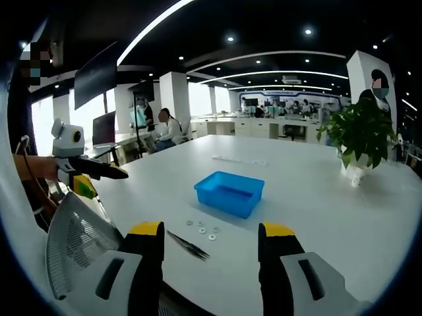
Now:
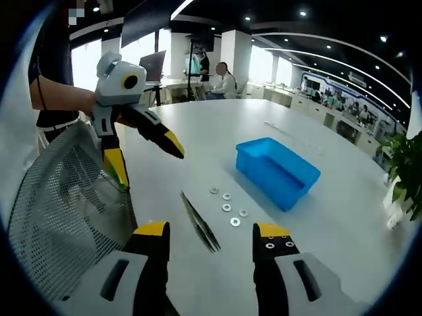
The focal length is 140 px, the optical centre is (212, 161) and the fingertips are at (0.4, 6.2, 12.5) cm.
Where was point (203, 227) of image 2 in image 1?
[192, 247]
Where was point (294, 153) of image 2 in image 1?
[240, 176]
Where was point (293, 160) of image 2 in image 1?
[241, 181]
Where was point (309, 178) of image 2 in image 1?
[257, 188]
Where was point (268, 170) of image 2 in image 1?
[223, 195]
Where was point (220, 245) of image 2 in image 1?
[209, 254]
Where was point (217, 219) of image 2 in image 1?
[199, 239]
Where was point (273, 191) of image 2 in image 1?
[232, 208]
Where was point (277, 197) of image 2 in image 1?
[236, 210]
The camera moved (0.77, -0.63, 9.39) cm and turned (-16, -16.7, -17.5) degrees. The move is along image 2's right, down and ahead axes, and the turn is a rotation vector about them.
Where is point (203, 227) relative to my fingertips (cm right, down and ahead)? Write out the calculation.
Match in image 1: (192, 247)
Lens distortion: too large to triangulate
Estimated depth ≈ 19.1 cm
Right of the camera ≈ -1.3 cm
Down from the camera ≈ 10.0 cm
Offset = (right, down, depth) − fingertips = (-1.3, 10.0, 19.1) − (0.4, 6.2, 12.5) = (-1.7, 3.8, 6.6) cm
Between the fingers? no
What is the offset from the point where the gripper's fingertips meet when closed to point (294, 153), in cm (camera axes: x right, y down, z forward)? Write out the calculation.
Match in image 1: (240, 176)
Lens distortion: too large to triangulate
Estimated depth ≈ 28.5 cm
Right of the camera ≈ 19.2 cm
Down from the camera ≈ -1.7 cm
Offset = (right, down, depth) − fingertips = (19.2, -1.7, 28.5) − (0.4, 6.2, 12.5) = (18.8, -7.9, 16.0) cm
Between the fingers? no
